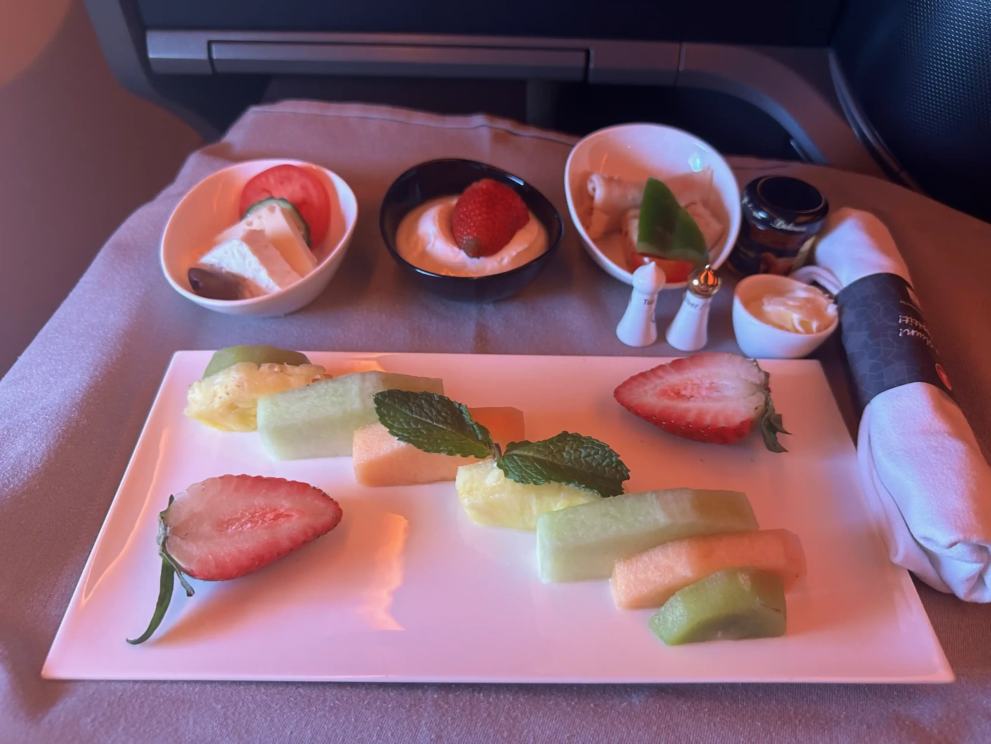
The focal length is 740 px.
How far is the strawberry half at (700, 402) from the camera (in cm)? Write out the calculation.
Edges: (614, 390), (780, 414)
Real size ≈ 6.8 cm
Apparent size = √((780 - 614)² + (414 - 390)²) = 168 px
Distance from the camera = focal length · real size / apparent size = 740 · 6.8 / 168 = 30.0 cm
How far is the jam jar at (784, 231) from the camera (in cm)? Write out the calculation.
Edges: (741, 211), (828, 211)
Real size ≈ 4.0 cm
Apparent size = 828 - 741 = 87 px
Distance from the camera = focal length · real size / apparent size = 740 · 4.0 / 87 = 34.0 cm
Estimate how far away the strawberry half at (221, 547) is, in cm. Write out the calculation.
Edges: (127, 639), (342, 511)
Real size ≈ 8.8 cm
Apparent size = √((342 - 127)² + (639 - 511)²) = 250 px
Distance from the camera = focal length · real size / apparent size = 740 · 8.8 / 250 = 26.0 cm
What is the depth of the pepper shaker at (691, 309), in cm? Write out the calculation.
Edges: (710, 265), (676, 348)
Real size ≈ 4.0 cm
Apparent size = √((710 - 676)² + (348 - 265)²) = 90 px
Distance from the camera = focal length · real size / apparent size = 740 · 4.0 / 90 = 32.9 cm
